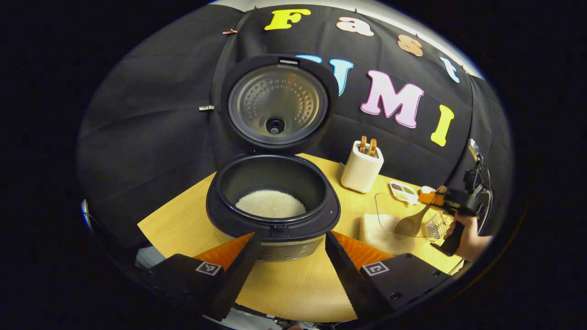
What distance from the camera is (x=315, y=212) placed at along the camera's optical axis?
20.4cm

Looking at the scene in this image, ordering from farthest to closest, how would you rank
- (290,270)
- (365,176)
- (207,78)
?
(207,78), (365,176), (290,270)

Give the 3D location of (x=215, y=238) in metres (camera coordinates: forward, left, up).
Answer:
(0.264, 0.180, -0.183)

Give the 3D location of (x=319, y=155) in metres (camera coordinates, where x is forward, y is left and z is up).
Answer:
(0.797, -0.145, 0.082)

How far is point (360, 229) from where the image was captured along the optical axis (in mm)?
333

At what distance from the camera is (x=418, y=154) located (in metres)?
0.64

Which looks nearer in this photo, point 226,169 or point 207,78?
point 226,169

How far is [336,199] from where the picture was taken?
24.3 cm

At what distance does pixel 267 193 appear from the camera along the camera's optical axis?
1.187ft

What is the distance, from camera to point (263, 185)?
0.36 m

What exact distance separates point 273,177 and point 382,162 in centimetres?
37.3

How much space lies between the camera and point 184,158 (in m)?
0.70

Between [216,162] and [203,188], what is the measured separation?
57.4 cm

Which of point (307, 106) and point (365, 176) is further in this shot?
point (365, 176)

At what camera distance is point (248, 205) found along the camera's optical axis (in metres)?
0.31

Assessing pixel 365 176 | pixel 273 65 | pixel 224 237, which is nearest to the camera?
pixel 224 237

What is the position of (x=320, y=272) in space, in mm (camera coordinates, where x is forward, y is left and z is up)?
(228, -55, -245)

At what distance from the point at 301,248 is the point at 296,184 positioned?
0.19 m

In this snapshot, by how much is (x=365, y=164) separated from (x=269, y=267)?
1.464ft

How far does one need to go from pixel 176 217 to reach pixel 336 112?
822 mm

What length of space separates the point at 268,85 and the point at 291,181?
0.25 metres

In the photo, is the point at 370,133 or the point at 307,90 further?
the point at 370,133

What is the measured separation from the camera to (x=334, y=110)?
0.27m
